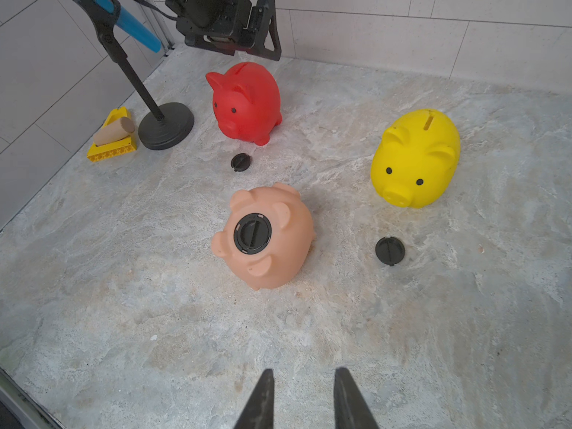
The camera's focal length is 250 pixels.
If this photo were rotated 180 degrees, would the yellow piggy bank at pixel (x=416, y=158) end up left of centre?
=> yes
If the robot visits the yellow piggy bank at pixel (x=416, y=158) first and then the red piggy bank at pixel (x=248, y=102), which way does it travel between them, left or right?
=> left
